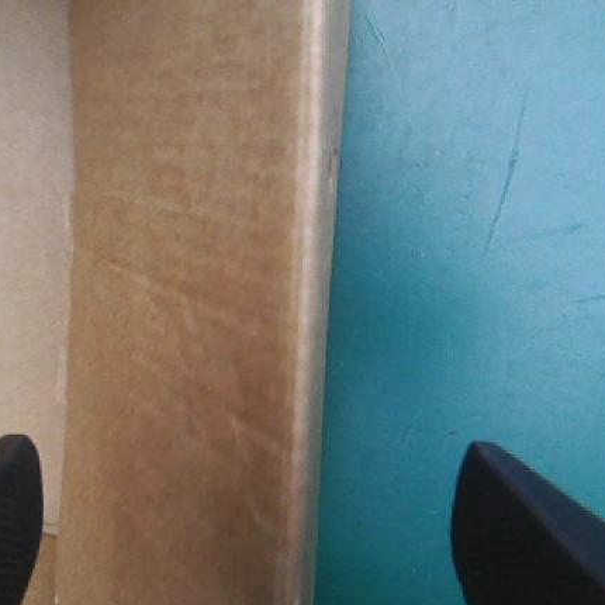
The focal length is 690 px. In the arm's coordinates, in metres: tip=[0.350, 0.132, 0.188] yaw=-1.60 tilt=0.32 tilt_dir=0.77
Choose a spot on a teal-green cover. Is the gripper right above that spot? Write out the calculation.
Teal-green cover: pixel (512, 308)
Spot straight below the gripper: (247, 487)
Gap right in the image ≈ 0.056 m
Gap up in the image ≈ 0.021 m
Image right, in the arm's axes = (cos(yaw), sin(yaw)) = (cos(-1.60), sin(-1.60)) = (-0.029, -1.000)
Image up, in the arm's axes = (-sin(yaw), cos(yaw)) = (1.000, -0.029)
Move = gap right * image right + gap up * image up = 0.056 * (-0.029, -1.000) + 0.021 * (1.000, -0.029) = (0.019, -0.057) m
Goal = tip + move = (0.350, 0.132) + (0.019, -0.057) = (0.369, 0.075) m
Length of the move = sqrt(0.019^2 + (-0.057)^2) = 0.060 m
Lined up (within 0.02 m)? 0.060 >= 0.02, so no
